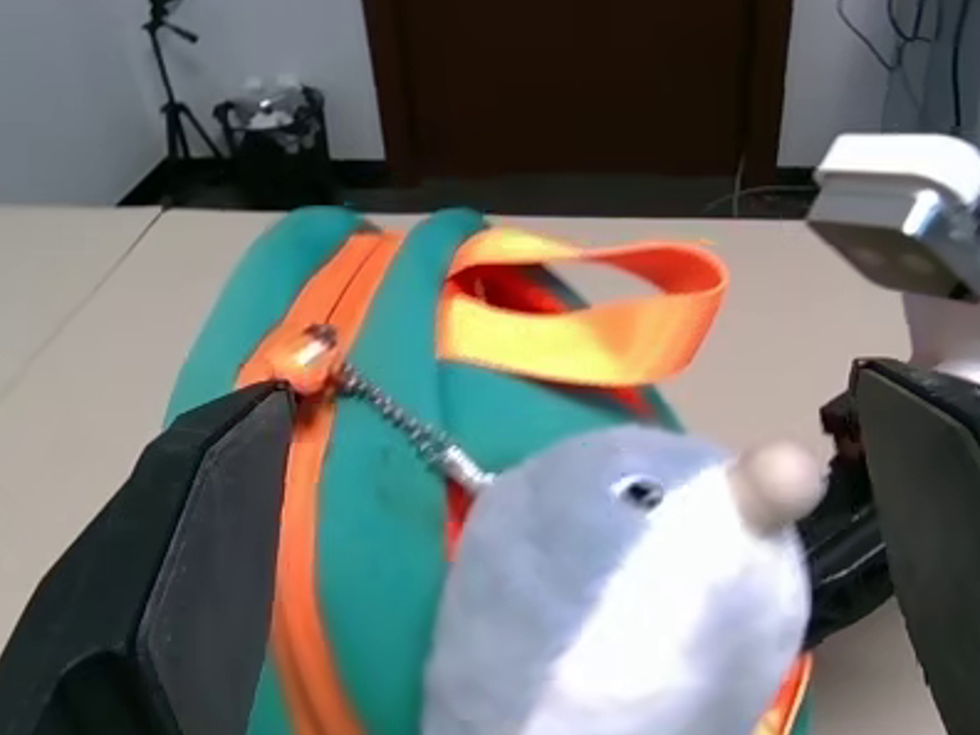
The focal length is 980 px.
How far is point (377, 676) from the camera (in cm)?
19.0
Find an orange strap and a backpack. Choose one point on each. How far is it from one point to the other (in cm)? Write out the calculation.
Orange strap: at (632, 340), depth: about 22.5 cm
Backpack: at (449, 313), depth: about 22.8 cm
Gap in the image plane: about 4.3 cm
Depth gap = 22.8 - 22.5 = 0.3 cm
Straight-line distance = sqrt(gap in the image plane^2 + depth gap^2) = sqrt(4.3^2 + 0.3^2) = 4.3 cm
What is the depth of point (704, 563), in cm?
14.8
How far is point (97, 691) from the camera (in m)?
0.075
